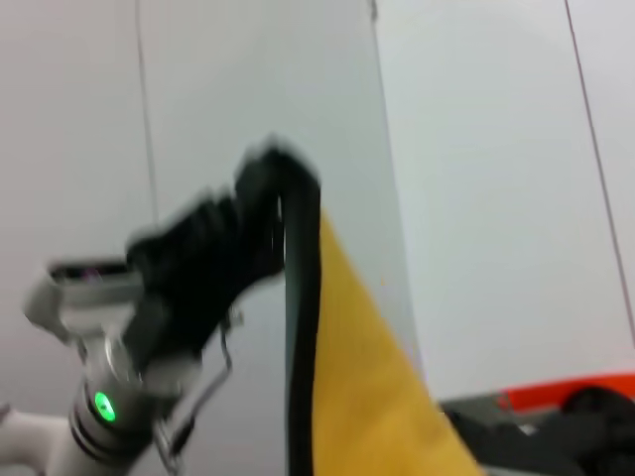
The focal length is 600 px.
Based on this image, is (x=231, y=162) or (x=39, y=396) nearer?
(x=39, y=396)

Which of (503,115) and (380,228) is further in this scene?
(380,228)

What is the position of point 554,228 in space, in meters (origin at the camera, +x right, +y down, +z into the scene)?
(0.281, -0.013, 0.739)

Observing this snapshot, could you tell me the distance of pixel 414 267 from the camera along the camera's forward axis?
100.1 cm

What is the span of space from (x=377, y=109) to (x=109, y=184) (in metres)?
0.47

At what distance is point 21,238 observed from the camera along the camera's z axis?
2.422 feet

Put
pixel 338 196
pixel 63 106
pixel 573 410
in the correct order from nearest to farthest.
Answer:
1. pixel 573 410
2. pixel 63 106
3. pixel 338 196

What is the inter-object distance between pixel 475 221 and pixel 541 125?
0.549 feet

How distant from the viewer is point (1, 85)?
0.76m

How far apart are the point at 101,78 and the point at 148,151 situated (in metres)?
0.11

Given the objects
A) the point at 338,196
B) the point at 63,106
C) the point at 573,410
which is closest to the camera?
the point at 573,410

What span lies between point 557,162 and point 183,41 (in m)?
0.55

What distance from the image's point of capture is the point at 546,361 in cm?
75.1

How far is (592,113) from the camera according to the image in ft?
2.28

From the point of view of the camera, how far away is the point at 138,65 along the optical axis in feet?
2.79

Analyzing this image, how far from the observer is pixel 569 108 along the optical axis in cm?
72.3

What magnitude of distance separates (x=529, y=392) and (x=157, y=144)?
0.57m

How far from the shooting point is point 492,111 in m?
0.83

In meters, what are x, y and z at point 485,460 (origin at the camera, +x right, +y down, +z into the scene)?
(0.118, 0.162, 0.445)

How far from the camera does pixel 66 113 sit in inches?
31.18

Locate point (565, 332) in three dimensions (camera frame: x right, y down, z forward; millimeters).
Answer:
(288, 111, 724)

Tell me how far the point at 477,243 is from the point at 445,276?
8.8 centimetres
